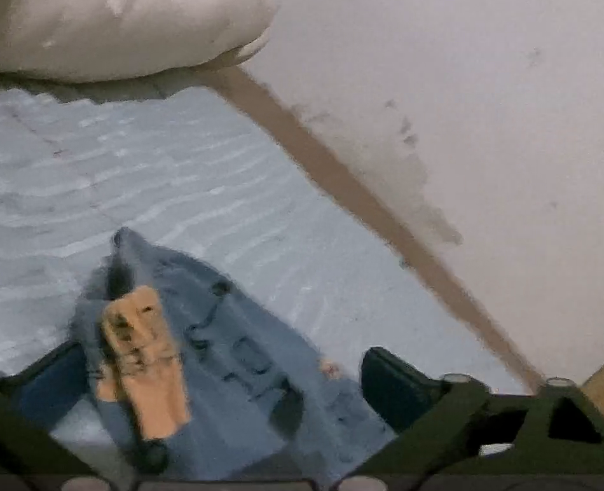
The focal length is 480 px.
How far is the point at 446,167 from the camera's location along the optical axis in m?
1.440

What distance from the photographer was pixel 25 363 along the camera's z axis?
12.1 centimetres

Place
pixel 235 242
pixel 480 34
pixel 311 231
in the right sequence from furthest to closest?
1. pixel 480 34
2. pixel 311 231
3. pixel 235 242

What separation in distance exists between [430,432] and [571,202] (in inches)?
61.81

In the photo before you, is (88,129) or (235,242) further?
(235,242)

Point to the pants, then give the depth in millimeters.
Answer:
(221, 345), 184 millimeters

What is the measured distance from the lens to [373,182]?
149.9 centimetres

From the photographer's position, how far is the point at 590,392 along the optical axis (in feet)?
4.585

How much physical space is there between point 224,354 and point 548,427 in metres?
0.132

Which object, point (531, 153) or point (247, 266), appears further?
point (531, 153)

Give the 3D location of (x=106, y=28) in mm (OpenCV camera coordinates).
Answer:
(-130, -151, 280)

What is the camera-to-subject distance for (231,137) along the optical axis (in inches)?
21.18

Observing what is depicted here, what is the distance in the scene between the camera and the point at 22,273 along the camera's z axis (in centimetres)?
14.9

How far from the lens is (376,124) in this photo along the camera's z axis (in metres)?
1.455

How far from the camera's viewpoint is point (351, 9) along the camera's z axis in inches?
54.41

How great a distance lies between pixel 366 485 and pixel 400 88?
4.861 feet

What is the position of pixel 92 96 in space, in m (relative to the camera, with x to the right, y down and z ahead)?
(-0.169, -0.123, 0.347)

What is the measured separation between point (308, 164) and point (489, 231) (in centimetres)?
72.1
